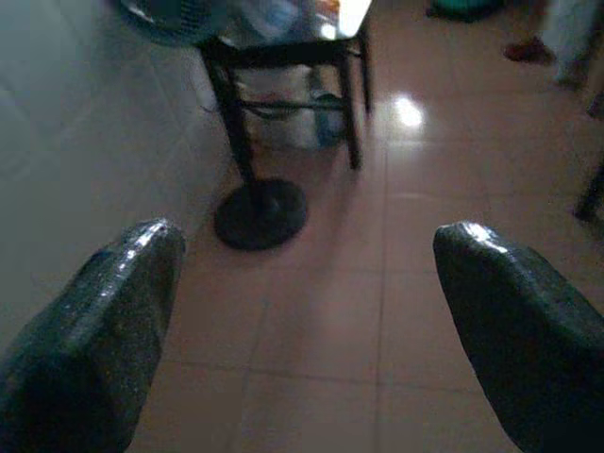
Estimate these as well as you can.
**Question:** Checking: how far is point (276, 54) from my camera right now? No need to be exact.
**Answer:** 95cm from the camera.

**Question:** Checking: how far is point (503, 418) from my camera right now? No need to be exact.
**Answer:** 8cm from the camera.

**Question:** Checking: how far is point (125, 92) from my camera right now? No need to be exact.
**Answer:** 82cm from the camera.

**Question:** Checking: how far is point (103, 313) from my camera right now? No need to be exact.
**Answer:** 6cm from the camera.

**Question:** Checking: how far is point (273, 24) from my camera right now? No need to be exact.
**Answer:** 90cm from the camera.

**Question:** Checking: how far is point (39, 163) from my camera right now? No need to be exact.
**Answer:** 64cm from the camera.

